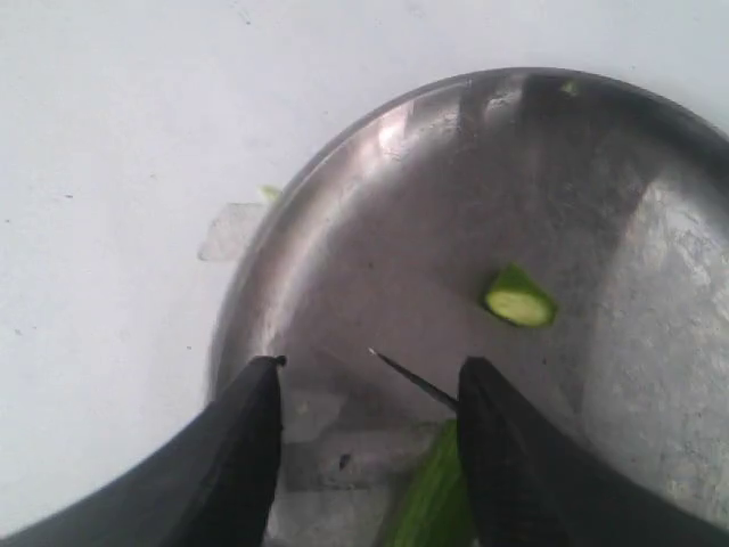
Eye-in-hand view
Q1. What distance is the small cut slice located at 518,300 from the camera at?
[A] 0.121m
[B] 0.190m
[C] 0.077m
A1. B

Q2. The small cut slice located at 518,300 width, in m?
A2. 0.016m

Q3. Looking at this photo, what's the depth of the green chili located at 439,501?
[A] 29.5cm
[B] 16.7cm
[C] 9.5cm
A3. B

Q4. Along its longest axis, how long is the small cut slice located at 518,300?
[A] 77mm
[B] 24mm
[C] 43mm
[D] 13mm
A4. B

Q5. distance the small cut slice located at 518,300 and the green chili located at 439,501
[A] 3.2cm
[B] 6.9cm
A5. B

